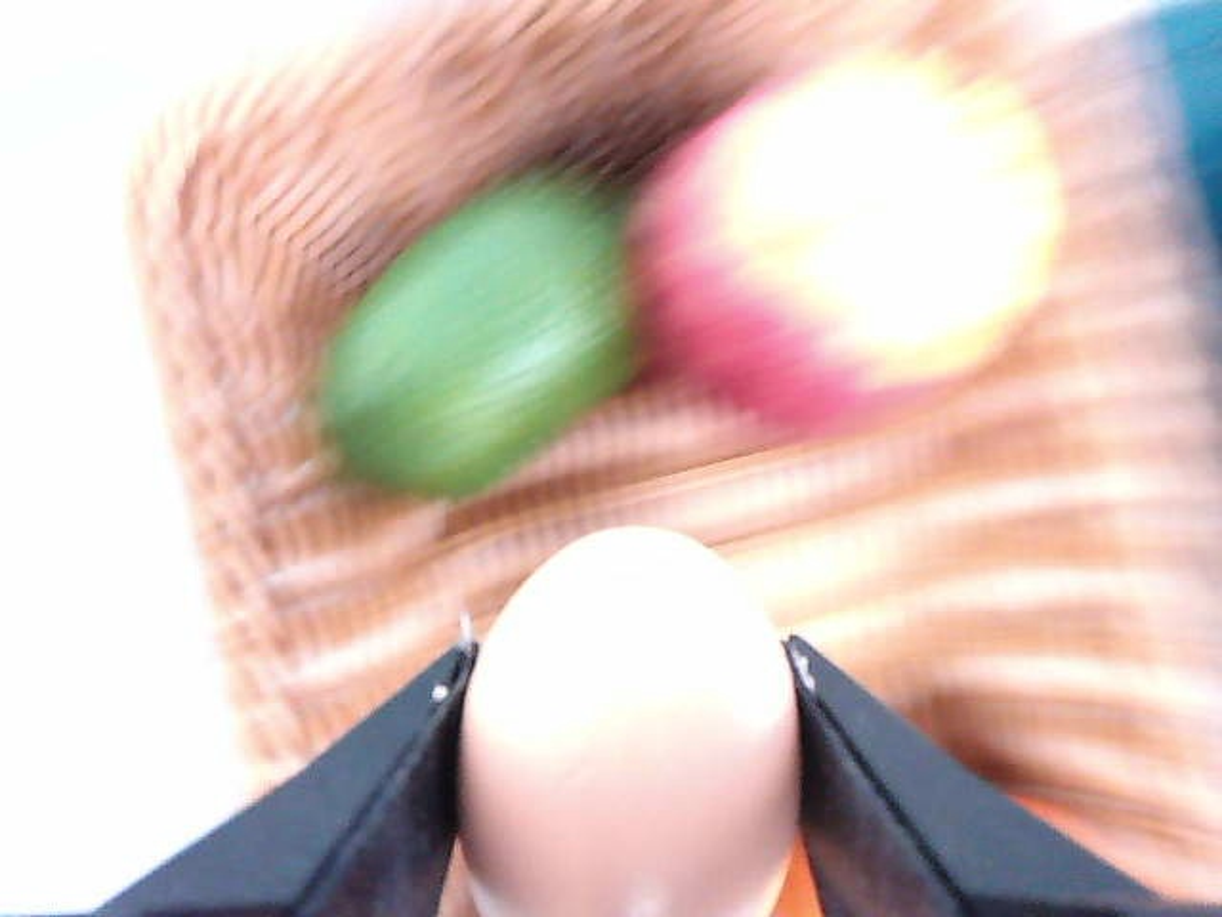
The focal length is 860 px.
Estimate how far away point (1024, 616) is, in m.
0.195
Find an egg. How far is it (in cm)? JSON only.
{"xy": [631, 746], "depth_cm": 9.5}
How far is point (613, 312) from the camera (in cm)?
19.1
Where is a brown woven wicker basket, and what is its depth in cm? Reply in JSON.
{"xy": [995, 554], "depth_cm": 20.0}
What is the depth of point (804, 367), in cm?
16.4
